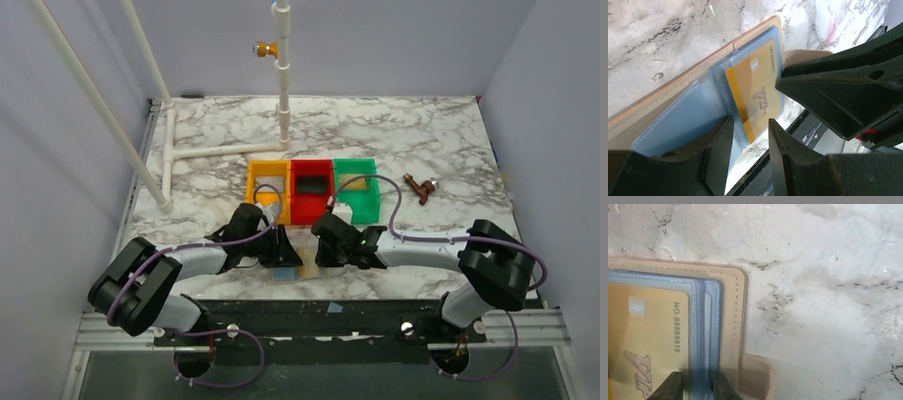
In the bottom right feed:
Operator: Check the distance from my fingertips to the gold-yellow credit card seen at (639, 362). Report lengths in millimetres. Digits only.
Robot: 34
